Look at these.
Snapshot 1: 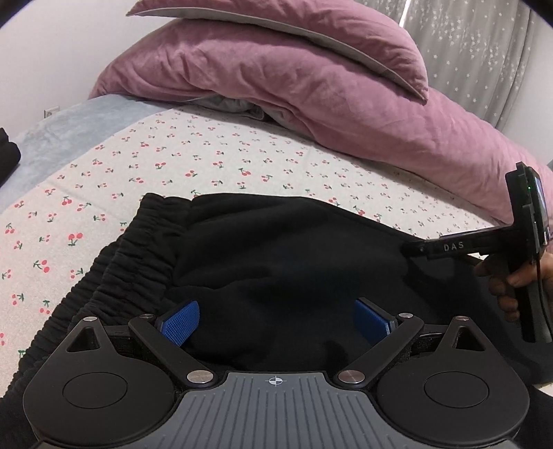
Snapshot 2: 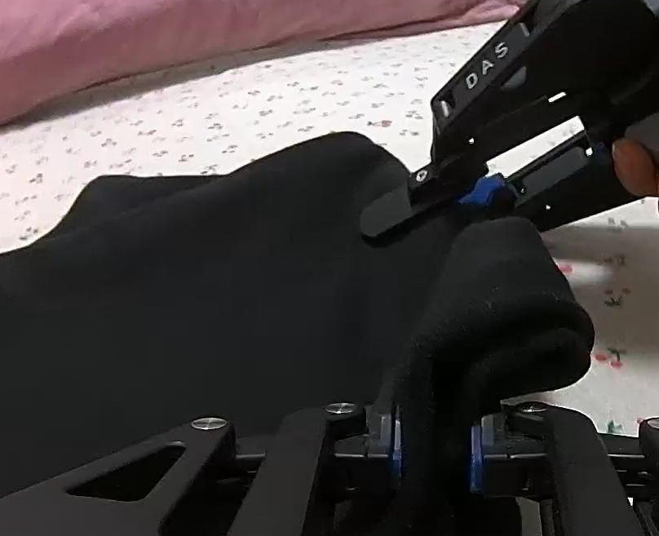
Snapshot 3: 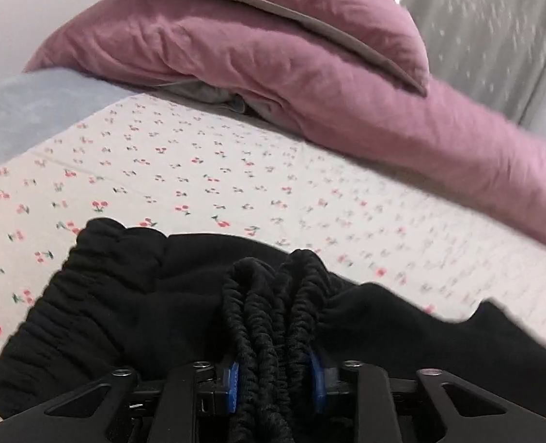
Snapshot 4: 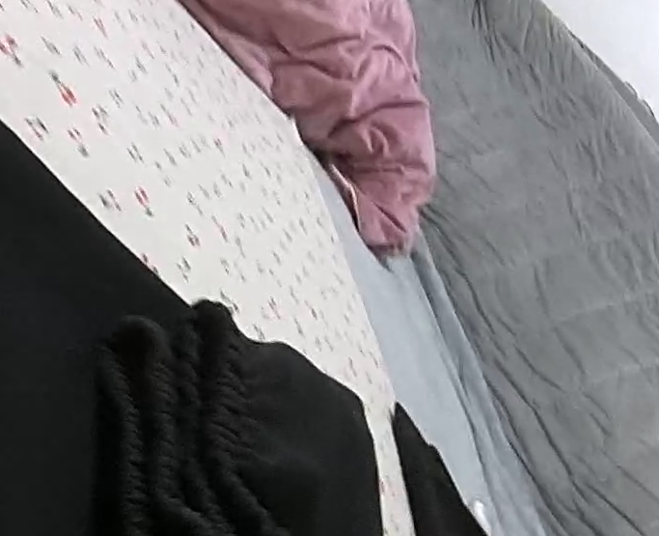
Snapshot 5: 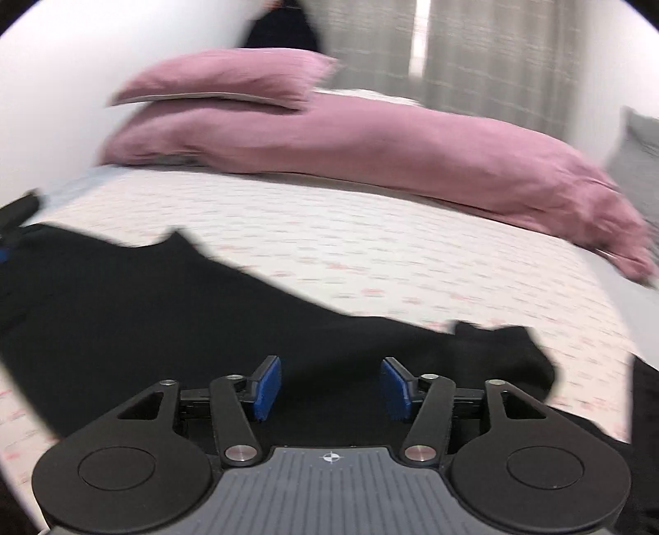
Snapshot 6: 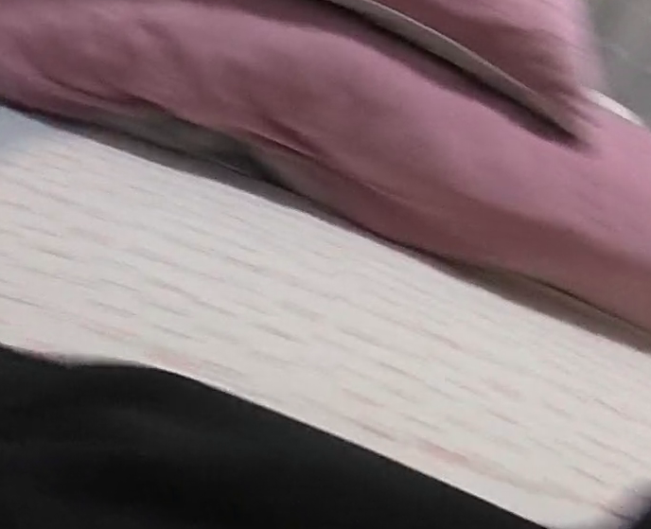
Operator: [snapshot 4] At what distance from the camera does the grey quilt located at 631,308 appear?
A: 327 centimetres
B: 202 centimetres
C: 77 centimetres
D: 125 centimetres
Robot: D
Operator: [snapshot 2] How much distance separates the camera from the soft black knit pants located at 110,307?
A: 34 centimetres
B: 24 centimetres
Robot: B
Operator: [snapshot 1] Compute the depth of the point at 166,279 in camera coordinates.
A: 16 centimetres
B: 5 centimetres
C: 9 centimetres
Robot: A
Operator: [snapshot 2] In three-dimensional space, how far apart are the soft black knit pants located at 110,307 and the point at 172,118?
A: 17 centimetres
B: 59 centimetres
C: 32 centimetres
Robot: C
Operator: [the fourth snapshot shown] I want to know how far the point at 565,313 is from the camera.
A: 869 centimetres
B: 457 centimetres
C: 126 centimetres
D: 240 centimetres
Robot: C
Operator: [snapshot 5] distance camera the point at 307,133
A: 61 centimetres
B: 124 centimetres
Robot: A
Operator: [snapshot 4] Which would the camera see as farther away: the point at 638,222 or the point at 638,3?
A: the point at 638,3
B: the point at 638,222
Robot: A
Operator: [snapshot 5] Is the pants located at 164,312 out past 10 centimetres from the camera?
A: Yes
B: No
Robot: A
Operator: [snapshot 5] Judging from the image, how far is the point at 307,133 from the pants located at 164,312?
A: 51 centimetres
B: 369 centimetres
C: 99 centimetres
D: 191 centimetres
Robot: A
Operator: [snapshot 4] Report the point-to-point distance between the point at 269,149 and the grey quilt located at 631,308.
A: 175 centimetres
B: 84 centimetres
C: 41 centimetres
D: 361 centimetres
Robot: B
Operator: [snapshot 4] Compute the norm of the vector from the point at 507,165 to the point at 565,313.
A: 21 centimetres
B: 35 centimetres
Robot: B
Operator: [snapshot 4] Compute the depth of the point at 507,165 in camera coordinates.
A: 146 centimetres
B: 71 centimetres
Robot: A
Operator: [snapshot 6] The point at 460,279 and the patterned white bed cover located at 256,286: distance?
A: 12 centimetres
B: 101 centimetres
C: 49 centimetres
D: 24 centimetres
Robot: D
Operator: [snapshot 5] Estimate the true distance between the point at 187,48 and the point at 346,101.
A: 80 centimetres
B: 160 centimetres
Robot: B
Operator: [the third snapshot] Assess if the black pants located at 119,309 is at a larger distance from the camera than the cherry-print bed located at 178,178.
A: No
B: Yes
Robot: A
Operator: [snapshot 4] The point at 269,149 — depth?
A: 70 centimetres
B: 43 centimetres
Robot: A
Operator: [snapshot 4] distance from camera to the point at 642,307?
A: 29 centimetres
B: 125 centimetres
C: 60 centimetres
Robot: B
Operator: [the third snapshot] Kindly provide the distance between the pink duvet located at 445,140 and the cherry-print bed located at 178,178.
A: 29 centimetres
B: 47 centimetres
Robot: B
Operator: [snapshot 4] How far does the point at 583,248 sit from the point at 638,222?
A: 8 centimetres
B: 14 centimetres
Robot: B
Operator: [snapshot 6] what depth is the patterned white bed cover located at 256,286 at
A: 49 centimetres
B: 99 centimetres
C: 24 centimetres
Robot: A
